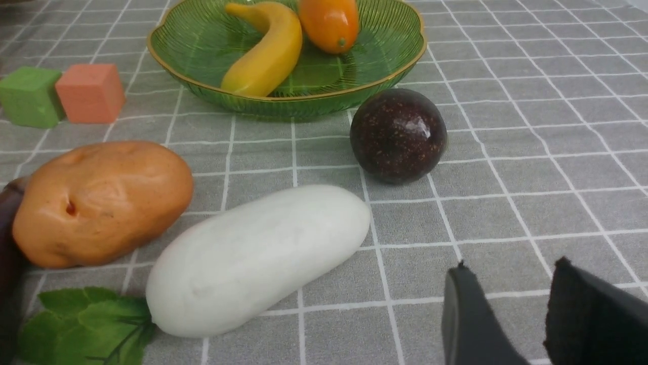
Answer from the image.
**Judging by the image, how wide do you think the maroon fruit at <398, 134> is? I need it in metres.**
0.06 metres.

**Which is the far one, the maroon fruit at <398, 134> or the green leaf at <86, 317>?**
The maroon fruit.

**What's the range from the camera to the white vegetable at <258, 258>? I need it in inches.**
9 inches.

